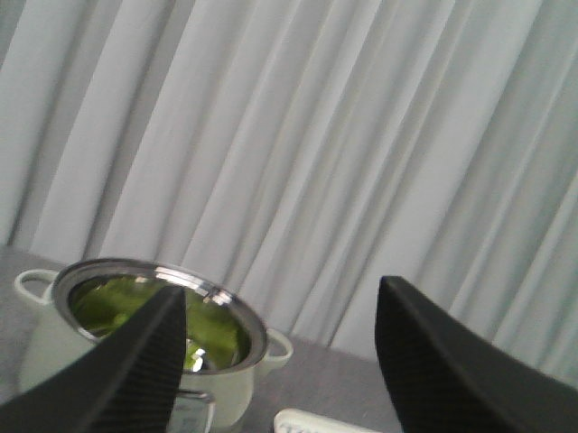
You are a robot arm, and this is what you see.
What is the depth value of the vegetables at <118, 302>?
About 22.2 in
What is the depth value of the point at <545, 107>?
About 33.3 in
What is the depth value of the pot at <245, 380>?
About 17.5 in
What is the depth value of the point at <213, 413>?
About 16.5 in
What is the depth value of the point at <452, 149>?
About 33.3 in
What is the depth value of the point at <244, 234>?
About 33.6 in
